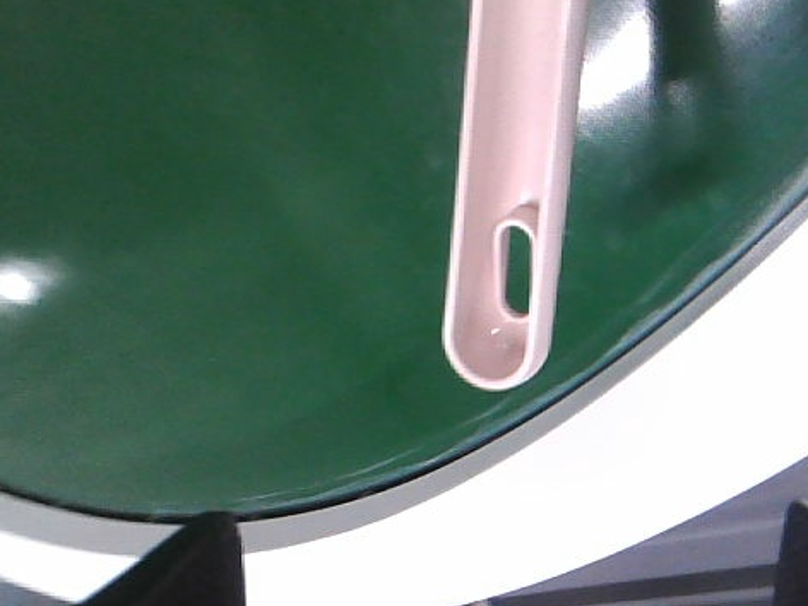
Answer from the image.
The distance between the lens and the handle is 8.4in.
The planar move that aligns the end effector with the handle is 0.2in right and 2.8in up.
